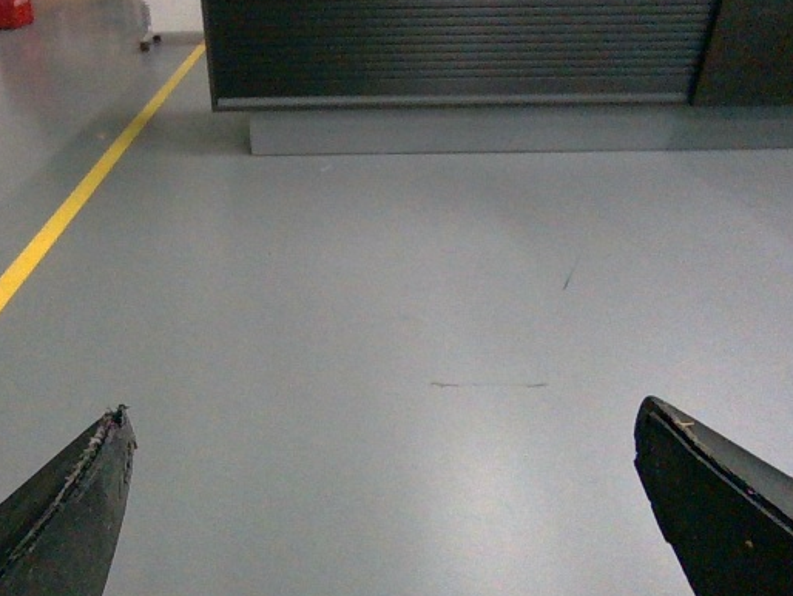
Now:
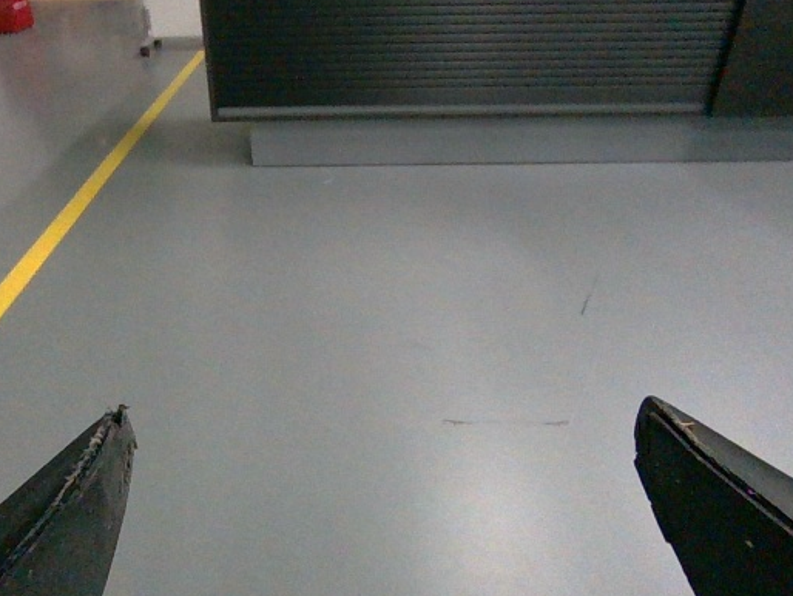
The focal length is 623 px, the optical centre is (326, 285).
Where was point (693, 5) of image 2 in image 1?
out of view
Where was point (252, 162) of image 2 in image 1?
[251, 152]
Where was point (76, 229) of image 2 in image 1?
[82, 215]
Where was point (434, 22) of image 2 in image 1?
[426, 14]
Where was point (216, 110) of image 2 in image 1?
[216, 101]
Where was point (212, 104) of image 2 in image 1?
[212, 95]
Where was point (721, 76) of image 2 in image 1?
[703, 66]
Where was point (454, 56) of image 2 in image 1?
[446, 47]
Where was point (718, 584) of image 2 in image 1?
on the gripper
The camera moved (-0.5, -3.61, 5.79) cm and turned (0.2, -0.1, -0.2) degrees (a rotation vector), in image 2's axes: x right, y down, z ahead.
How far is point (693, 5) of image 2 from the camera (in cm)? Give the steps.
In image 1: out of view, so can't triangulate
Depth by eye ≈ 153.0 cm
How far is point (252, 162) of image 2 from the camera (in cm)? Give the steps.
In image 1: (251, 152)
Lens distortion: small
With the camera's turn undone = (251, 152) rotated by (-0.2, 0.1, 0.2) degrees = (253, 154)
Disparity in y = 154 - 162 = -8 px, too small to triangulate
Depth by eye ≈ 183.5 cm
